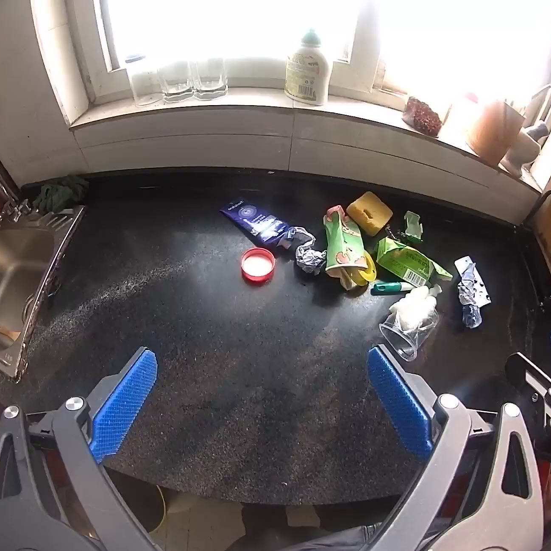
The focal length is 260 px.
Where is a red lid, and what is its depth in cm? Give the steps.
Position in the image: (257, 262)
Endpoints: (240, 264), (274, 264)
Apparent size = 274 - 240 = 34 px
Physical size: about 5.3 cm
Depth = focal length * physical size / apparent size = 260 * 5.3 / 34 = 40.5 cm
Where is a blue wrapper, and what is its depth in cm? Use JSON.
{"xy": [259, 222], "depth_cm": 43.0}
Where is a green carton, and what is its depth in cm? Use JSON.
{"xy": [400, 259], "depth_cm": 37.5}
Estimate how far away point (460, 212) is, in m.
0.448
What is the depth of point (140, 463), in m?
0.249
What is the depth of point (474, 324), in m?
0.325
